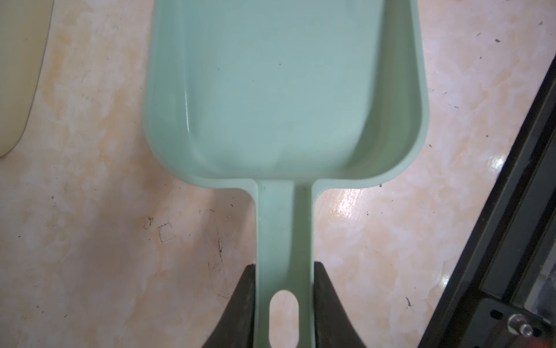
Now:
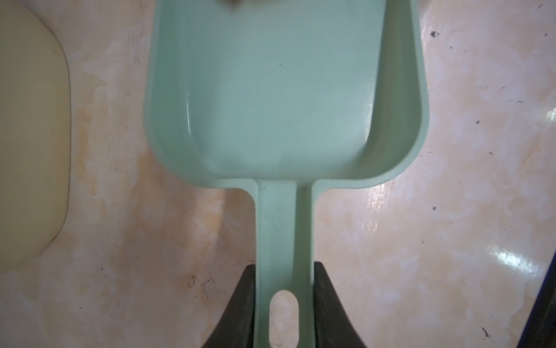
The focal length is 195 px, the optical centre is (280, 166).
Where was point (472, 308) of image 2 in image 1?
[400, 279]
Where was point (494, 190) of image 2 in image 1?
[429, 178]
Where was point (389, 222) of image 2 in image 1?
[341, 192]
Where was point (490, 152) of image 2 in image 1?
[430, 145]
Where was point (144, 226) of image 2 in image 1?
[107, 159]
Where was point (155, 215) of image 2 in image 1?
[122, 151]
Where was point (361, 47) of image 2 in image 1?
[338, 32]
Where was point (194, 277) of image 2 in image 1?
[151, 219]
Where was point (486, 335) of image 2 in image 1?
[409, 304]
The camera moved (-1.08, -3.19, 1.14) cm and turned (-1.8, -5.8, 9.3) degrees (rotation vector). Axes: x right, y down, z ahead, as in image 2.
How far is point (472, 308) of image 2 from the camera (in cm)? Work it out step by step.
Same point in image 1: (400, 279)
Lens distortion: small, but non-square pixels can throw off triangulation
Depth ≈ 14.0 cm
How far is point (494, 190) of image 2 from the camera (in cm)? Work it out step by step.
Same point in image 1: (429, 178)
Lens distortion: small
Without the rotation = (429, 178) rotated by (1.8, 5.8, -9.3) degrees = (463, 145)
Disparity in y = 145 - 190 = -45 px
Pixels from centre = 145 - 166 = -21 px
Depth = (focal length * move down - pixels from centre * move ahead) / disparity = (195 * (-3.19) - (-21) * 1.14) / (-45) = (-622.05 - (-23.94)) / (-45) = -598.11 / (-45) = 13.3 cm
